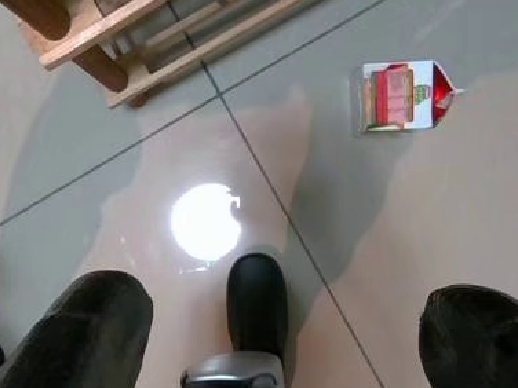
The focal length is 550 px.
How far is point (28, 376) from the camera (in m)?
0.065
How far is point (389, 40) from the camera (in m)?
0.625
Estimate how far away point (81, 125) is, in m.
0.663
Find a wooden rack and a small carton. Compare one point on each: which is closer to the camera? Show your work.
Wooden rack: at (101, 18), depth ~ 37.3 cm
Small carton: at (400, 94), depth ~ 56.5 cm
Depths: 37.3 < 56.5
Answer: wooden rack
